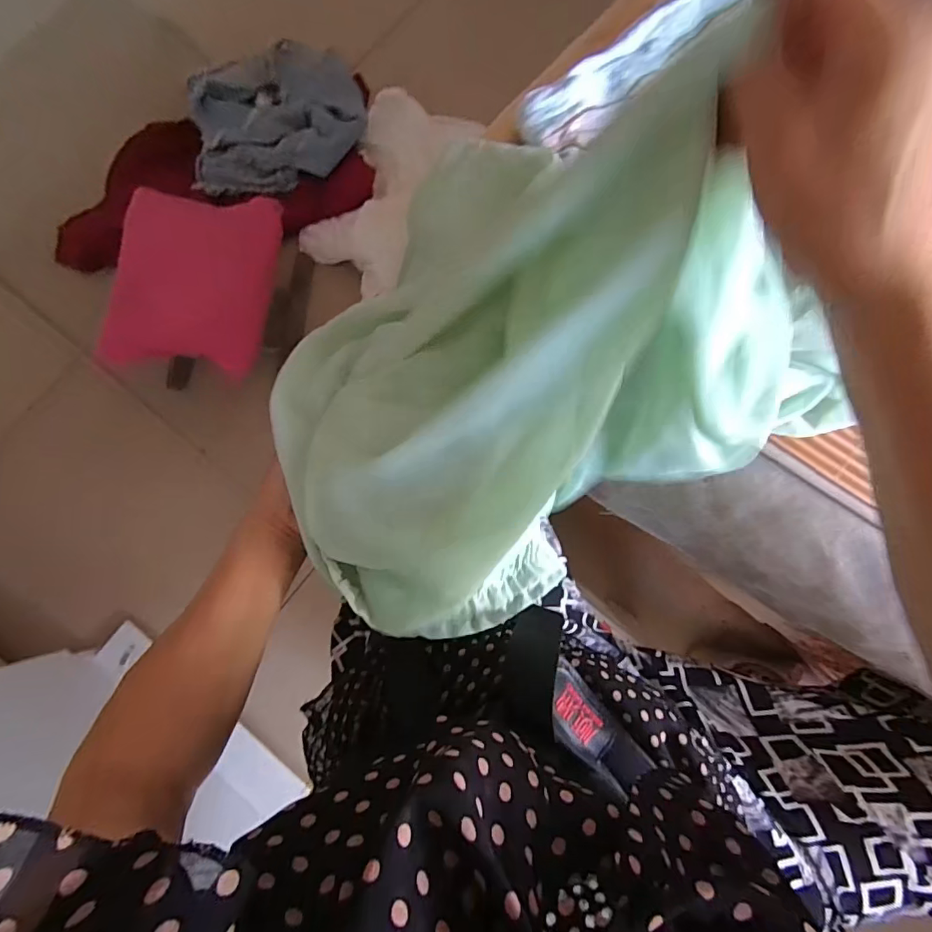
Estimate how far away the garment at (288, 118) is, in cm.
88.7
